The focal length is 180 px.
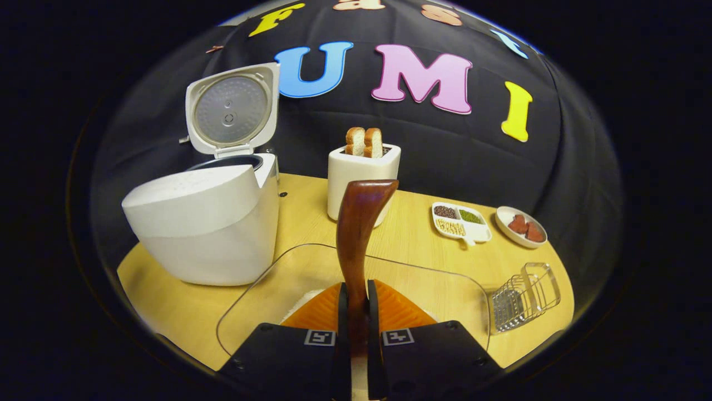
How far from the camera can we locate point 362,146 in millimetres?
330

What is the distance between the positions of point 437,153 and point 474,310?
0.558 m

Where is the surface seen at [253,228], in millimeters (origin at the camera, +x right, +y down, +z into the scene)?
(-117, 30, 175)

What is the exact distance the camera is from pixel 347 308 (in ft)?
0.306

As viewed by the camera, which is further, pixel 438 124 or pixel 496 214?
pixel 438 124

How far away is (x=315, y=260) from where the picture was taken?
279 mm

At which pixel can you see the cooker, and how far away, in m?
(206,223), 0.122 m

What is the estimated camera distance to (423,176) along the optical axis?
0.620 metres

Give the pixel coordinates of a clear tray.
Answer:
(445,289)

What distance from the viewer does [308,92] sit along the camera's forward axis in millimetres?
517

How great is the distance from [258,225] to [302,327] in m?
0.152

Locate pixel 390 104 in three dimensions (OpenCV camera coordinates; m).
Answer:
(0.113, -0.384, 0.513)

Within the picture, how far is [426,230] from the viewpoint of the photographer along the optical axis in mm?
374

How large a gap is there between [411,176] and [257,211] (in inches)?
22.25

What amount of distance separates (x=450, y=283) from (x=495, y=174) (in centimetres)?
57.0

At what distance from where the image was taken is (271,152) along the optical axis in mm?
477

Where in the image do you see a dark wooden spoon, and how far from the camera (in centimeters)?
(359, 234), 8.6 centimeters

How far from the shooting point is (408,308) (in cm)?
8.9

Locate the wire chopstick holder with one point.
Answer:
(525,295)

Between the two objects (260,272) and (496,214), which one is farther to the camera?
(496,214)

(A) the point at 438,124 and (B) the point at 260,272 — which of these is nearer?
(B) the point at 260,272

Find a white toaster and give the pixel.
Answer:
(361, 178)
